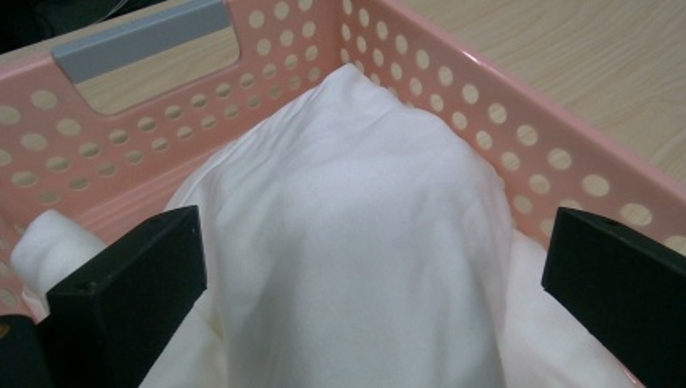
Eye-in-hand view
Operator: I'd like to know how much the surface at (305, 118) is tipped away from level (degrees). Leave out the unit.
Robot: 32
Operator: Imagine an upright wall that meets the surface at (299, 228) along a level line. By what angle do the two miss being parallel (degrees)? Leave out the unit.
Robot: 74
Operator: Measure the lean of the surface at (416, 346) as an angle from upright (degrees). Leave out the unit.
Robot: 76
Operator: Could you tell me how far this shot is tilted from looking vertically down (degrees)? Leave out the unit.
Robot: 33
